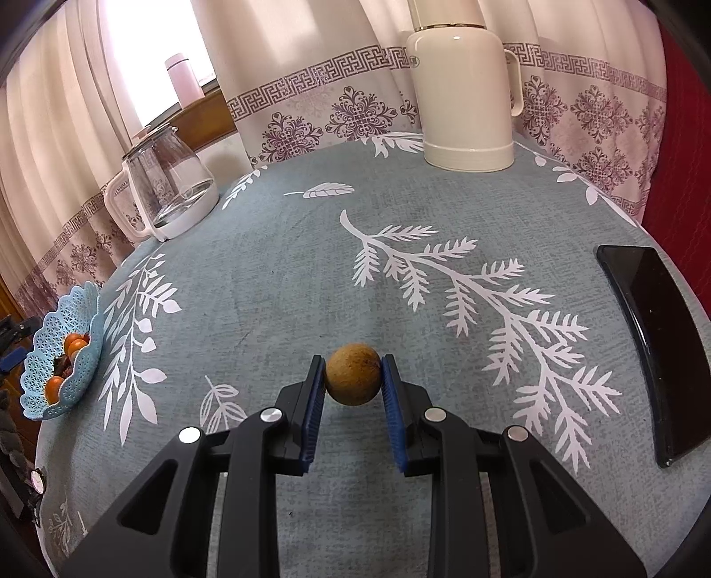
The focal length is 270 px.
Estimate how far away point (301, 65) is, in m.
0.39
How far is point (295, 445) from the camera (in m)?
0.07
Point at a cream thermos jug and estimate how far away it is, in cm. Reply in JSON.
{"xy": [465, 89], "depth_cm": 21.8}
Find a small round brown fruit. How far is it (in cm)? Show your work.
Pixel: (353, 375)
Endpoints: (353, 343), (353, 406)
Size in pixels = 406 - 343 = 63 px
Physical size: about 2.7 cm
Distance from the camera = focal length * physical size / size in pixels = 270 * 2.7 / 63 = 11.6 cm
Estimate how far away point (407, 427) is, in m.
0.07
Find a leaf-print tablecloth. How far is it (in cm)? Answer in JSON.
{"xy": [289, 276], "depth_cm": 22.0}
